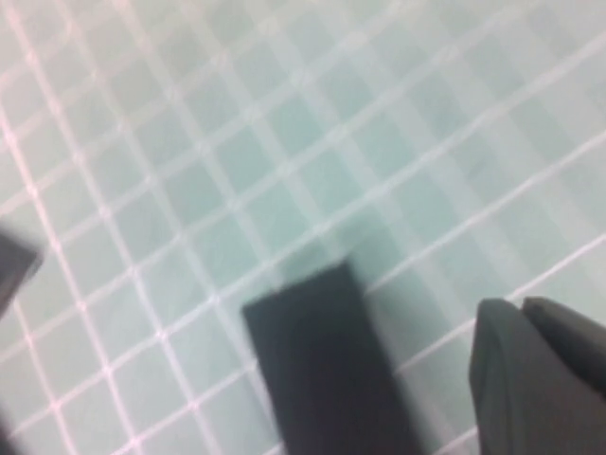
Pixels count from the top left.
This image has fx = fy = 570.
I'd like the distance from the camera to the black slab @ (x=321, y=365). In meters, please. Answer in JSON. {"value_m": 0.304}
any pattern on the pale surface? Yes, it has a grid of pale lines crossing over a light green background.
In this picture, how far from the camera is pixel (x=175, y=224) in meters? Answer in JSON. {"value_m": 0.381}
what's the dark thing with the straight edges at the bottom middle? It's a plain black, flat-looking rectangular object, but it's too blurry to say exactly what.
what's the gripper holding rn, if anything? Nothing that I can see.
